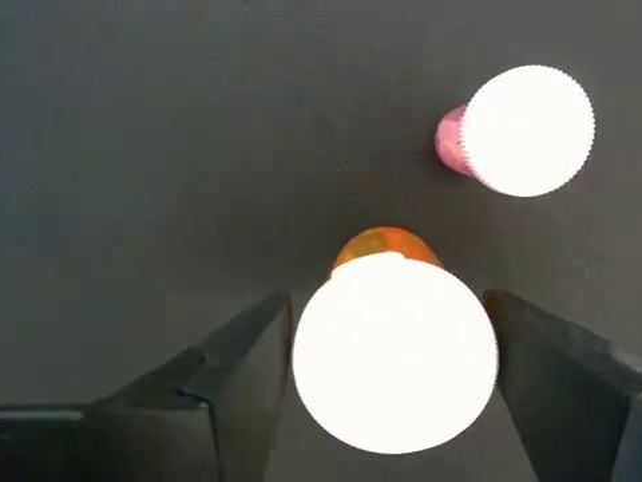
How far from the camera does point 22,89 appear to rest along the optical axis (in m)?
0.167

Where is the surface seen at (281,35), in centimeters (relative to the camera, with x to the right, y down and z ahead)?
(-1.3, -7.0, 14.8)

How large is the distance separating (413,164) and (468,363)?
0.081 meters

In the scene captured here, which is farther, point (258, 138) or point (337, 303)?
point (258, 138)

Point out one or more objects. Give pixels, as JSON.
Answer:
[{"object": "pink bottle", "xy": [450, 137]}, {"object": "small orange bottle", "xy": [380, 245]}]

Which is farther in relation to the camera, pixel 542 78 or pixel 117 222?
pixel 117 222

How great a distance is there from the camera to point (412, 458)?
6.80 inches

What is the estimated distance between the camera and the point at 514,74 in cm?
8.8

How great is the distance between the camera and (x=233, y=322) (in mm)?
87

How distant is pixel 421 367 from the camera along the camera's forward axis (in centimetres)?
8.9

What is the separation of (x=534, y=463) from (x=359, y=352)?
4.0 centimetres

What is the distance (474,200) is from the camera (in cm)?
14.9

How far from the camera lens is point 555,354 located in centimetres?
7.0

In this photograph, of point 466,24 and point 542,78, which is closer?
point 542,78

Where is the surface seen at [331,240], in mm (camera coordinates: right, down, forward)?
(4, 0, 160)

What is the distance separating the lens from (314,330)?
0.300 ft

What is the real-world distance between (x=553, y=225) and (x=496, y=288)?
30mm

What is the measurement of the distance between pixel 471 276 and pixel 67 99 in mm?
161
